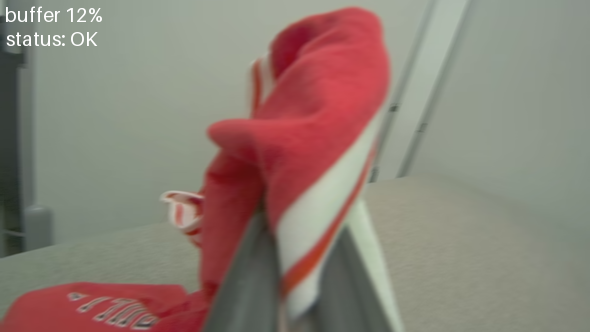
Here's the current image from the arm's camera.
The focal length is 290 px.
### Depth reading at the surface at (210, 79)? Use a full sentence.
The surface at (210, 79) lies at roughly 57.9 cm from the camera.

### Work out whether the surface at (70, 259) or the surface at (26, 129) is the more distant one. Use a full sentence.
Between the surface at (70, 259) and the surface at (26, 129), the object deeper in the scene is the surface at (26, 129).

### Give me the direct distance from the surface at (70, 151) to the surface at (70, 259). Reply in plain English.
Straight-line distance, the surface at (70, 151) to the surface at (70, 259): 28.3 cm.

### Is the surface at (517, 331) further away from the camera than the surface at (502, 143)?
No

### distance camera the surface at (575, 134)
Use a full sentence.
From the viewpoint of this photo, the surface at (575, 134) is 64.0 cm away.

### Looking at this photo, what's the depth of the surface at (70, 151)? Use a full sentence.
Seen from the camera, the surface at (70, 151) lies at a depth of 47.5 cm.

